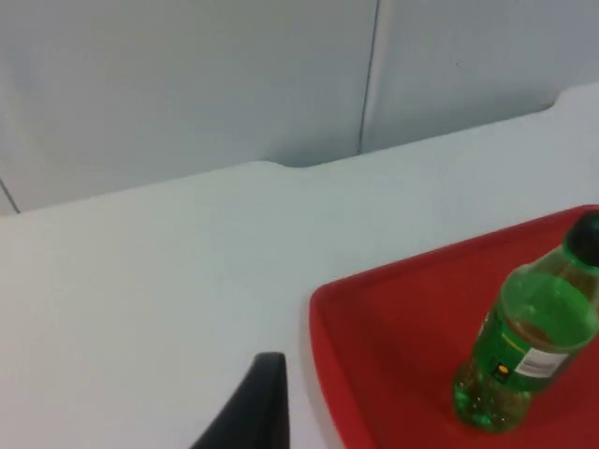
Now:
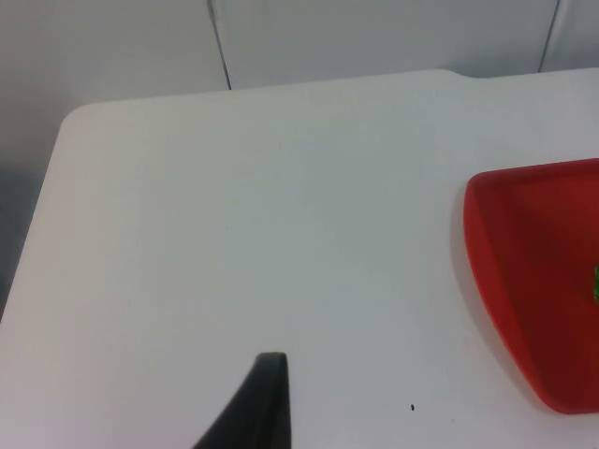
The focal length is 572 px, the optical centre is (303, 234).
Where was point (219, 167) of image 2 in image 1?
[16, 322]
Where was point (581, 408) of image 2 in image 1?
out of view
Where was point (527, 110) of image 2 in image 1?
[353, 200]
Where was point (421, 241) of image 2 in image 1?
hidden
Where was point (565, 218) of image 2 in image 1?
[410, 321]
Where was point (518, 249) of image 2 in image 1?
[371, 367]
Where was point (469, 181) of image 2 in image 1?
[311, 297]
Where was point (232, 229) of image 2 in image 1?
[43, 407]
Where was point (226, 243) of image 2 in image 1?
[37, 429]
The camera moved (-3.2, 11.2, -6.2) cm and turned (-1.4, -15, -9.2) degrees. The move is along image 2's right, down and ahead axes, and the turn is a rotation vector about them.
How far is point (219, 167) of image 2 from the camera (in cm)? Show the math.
Same point in image 1: (16, 322)
Lens distortion: small
Without the rotation = (16, 322) rotated by (1.4, 15, 9.2) degrees = (177, 269)
Disparity in y = 269 - 167 = 102 px
Pixels from centre = 269 - 234 = 35 px
Depth = (focal length × move down - pixels from centre × move ahead) / disparity = (572 × 11.2 - 35 × (-6.2)) / 102 = (6406.4 - (-217)) / 102 = 6623.4 / 102 = 64.9 cm
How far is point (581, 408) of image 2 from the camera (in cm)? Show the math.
Same point in image 1: out of view, so can't triangulate
Estimated depth ≈ 44.9 cm
